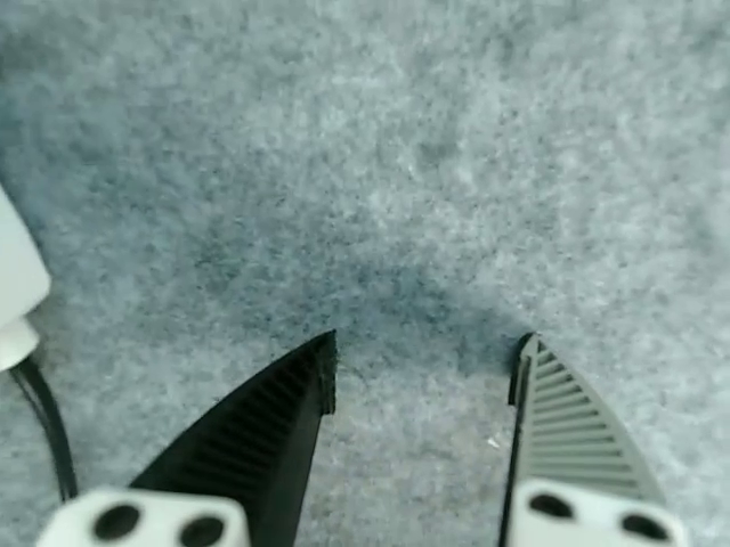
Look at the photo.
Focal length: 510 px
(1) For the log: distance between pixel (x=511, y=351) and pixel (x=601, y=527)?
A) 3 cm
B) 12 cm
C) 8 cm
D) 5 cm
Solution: C
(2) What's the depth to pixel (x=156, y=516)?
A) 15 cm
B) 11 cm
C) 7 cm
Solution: C
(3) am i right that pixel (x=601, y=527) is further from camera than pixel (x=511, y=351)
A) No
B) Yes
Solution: A
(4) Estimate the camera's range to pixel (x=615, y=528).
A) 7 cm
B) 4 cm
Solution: A
